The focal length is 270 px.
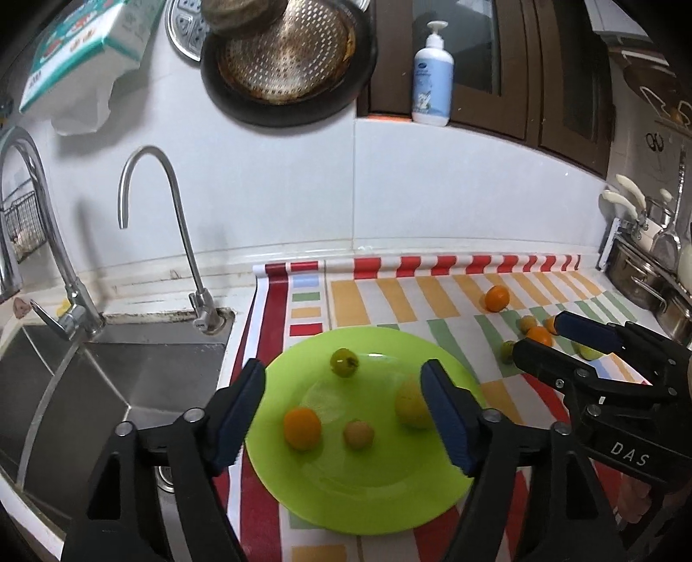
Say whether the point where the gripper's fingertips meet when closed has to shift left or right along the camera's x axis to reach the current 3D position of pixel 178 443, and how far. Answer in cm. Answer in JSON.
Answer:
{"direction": "left", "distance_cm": 4.8}

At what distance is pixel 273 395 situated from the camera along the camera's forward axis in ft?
0.758

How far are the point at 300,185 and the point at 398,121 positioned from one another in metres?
0.171

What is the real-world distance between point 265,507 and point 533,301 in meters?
0.481

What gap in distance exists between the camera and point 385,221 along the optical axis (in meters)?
0.400

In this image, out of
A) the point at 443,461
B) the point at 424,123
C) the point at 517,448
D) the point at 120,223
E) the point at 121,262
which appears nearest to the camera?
the point at 517,448

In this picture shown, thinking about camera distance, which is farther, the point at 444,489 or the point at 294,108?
the point at 294,108

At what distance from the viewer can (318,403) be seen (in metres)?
0.238

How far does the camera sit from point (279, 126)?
0.291 m

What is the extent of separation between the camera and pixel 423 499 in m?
0.150

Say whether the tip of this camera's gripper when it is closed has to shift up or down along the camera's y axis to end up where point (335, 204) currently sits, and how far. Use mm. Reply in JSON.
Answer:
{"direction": "up", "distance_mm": 166}

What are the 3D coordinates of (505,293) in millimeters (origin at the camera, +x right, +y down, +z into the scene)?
(241, 0, 341)

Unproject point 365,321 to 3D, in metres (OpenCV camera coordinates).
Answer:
(0.030, 0.036, 0.345)

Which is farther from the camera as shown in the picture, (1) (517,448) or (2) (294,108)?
(2) (294,108)

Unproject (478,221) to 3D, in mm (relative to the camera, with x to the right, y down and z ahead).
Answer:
(241, -128, 415)

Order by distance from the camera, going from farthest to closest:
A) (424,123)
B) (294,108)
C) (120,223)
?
1. (424,123)
2. (294,108)
3. (120,223)

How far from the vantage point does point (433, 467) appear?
177 millimetres

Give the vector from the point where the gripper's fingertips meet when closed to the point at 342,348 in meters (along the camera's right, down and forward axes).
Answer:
(0.000, 0.020, 0.132)

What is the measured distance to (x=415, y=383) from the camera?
207mm

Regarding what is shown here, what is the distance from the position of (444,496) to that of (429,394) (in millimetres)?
131

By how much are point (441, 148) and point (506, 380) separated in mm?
332

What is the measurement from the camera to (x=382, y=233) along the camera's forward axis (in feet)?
1.351

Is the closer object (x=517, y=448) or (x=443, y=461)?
(x=517, y=448)

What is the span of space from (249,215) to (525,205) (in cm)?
49.4

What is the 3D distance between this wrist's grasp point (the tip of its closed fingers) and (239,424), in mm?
62

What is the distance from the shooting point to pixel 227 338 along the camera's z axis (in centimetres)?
33.1

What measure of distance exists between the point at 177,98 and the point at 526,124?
628 mm
